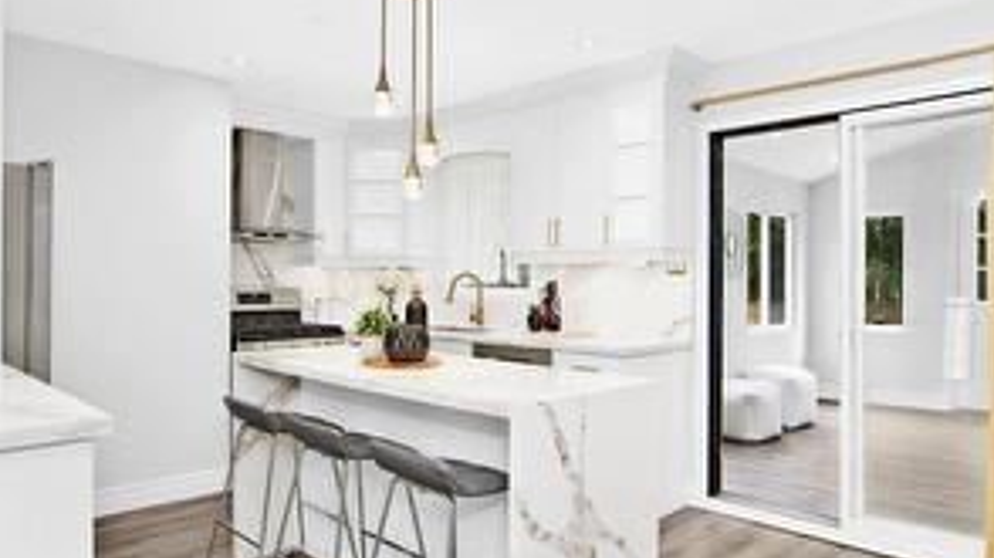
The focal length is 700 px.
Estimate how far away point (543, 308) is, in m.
4.773
